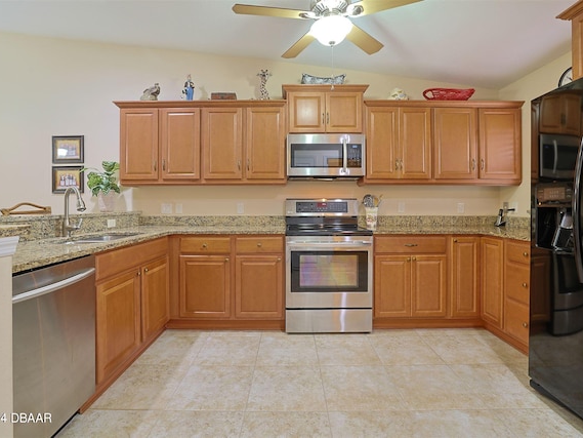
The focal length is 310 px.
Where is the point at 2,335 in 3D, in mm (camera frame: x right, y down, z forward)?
(-979, 396, 1070)

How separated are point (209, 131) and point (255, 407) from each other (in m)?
2.47

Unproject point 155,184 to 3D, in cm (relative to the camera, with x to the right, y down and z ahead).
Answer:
(-139, -36, 320)

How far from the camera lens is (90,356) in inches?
69.2

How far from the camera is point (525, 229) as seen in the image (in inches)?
121

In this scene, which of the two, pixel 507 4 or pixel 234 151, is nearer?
pixel 507 4

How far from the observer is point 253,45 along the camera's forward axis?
10.6 ft

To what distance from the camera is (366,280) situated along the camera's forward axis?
287cm

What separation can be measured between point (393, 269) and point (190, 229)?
6.55ft

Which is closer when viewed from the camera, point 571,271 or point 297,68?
point 571,271

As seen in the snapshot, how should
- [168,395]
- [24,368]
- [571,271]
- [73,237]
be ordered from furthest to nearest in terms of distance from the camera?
[73,237]
[168,395]
[571,271]
[24,368]

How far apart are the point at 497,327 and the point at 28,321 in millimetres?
3302

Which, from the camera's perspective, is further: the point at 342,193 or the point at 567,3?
the point at 342,193

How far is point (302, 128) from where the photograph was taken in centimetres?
310

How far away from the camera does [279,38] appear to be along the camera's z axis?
305cm

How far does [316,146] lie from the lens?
308 centimetres

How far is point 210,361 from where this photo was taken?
2352 mm

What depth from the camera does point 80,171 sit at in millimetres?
3545

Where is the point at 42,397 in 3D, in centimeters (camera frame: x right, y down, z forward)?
(-112, 80, 141)

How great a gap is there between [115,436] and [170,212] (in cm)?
231

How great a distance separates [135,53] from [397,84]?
299cm

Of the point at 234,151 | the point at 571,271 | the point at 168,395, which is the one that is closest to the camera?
the point at 571,271

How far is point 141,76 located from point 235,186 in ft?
5.45
